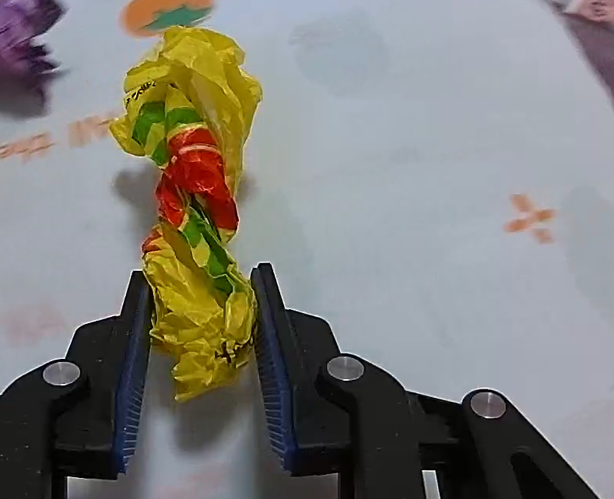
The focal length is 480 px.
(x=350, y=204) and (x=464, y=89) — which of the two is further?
(x=464, y=89)

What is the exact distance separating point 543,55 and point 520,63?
0.019 metres

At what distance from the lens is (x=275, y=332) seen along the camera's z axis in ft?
0.316

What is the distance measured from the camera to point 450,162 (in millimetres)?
177

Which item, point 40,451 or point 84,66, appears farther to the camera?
point 84,66

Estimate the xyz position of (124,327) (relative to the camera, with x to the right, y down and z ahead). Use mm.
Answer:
(-36, 17, 92)

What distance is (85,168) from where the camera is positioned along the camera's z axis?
0.178 metres

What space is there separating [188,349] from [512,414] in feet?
0.227

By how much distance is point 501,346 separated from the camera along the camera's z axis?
0.137 m

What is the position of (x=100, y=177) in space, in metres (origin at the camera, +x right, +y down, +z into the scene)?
(-0.081, -0.027, 0.176)

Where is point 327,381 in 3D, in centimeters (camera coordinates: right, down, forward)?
(0.4, 2.3, 8.2)

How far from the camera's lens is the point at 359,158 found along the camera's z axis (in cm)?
18.0

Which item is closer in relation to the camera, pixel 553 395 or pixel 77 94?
pixel 553 395

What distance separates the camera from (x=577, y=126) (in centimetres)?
18.7

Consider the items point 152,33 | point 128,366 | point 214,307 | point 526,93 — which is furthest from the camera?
point 152,33

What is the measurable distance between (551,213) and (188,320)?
13.3cm

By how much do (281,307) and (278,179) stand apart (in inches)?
3.19

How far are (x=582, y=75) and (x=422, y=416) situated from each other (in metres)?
0.208

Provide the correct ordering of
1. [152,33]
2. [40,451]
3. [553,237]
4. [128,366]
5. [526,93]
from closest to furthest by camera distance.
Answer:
[40,451]
[128,366]
[553,237]
[526,93]
[152,33]

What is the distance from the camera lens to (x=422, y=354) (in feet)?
0.450

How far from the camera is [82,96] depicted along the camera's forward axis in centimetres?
20.2

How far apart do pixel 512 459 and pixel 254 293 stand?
0.227ft

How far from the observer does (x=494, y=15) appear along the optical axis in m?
0.234
